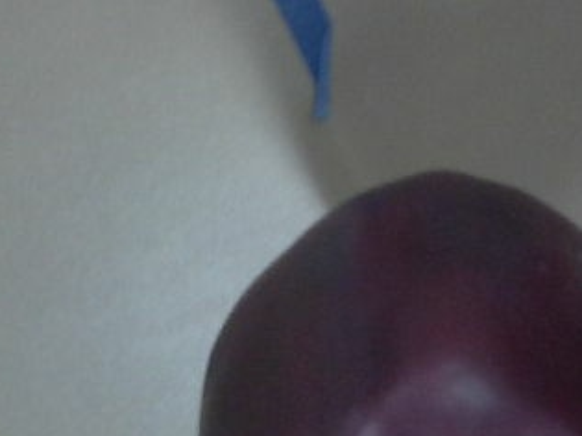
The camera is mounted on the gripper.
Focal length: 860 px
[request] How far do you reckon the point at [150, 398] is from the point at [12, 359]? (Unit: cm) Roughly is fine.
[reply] The distance is about 4cm.
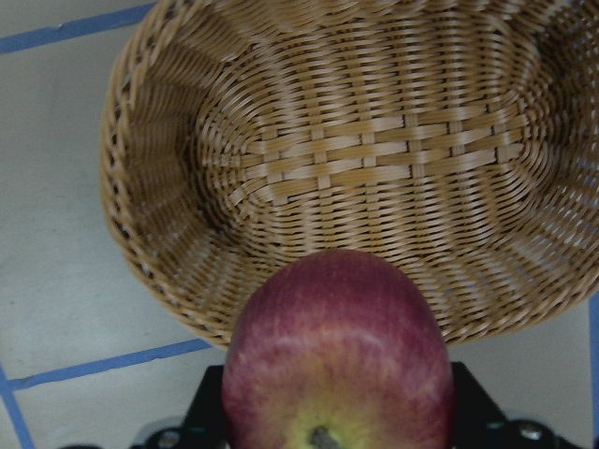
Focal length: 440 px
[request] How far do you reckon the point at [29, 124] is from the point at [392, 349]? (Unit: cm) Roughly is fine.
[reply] The distance is about 29cm.
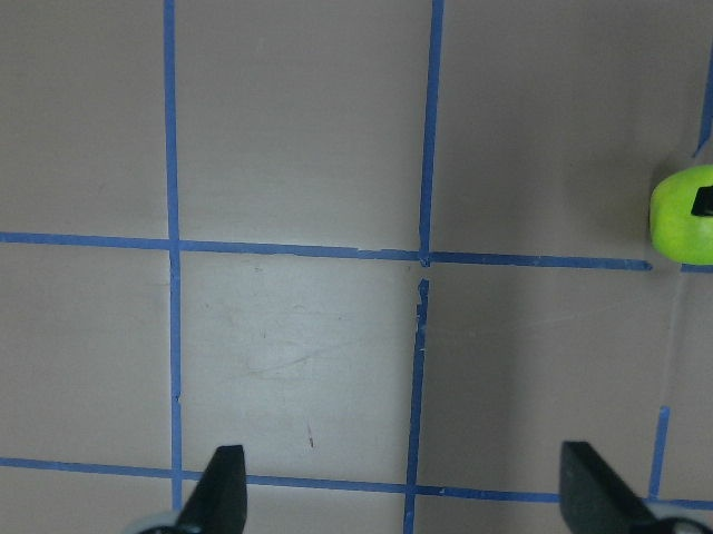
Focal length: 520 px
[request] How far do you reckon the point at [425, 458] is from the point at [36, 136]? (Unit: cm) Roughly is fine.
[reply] The distance is about 49cm.
